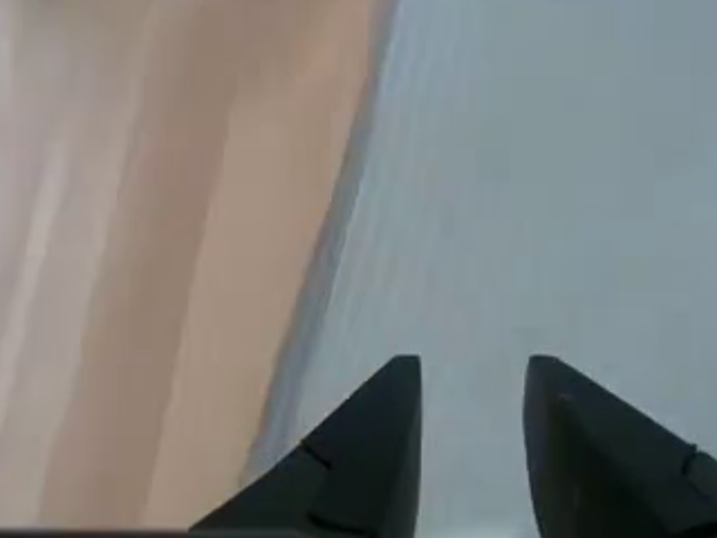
- farther one between pixel (97,207) and pixel (671,106): pixel (97,207)
- pixel (677,234) camera distance: 185 mm
- range pixel (175,290) to pixel (677,234): 168 mm
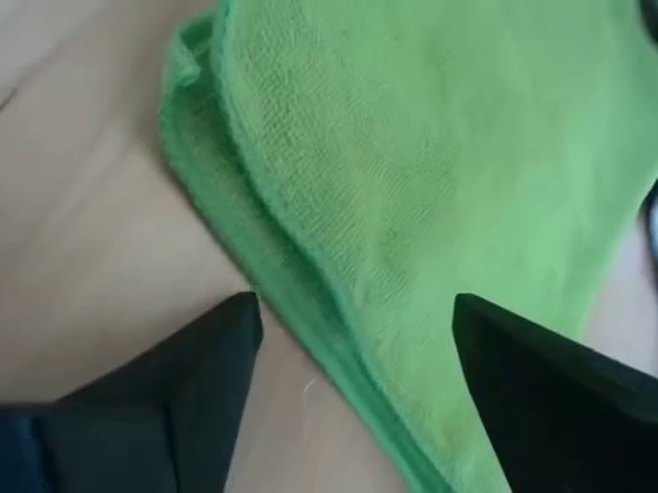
- farther one between pixel (85,392) and pixel (409,69): pixel (409,69)
- pixel (387,364) camera distance: 120 mm
- range pixel (409,69) to pixel (267,133): 60 mm
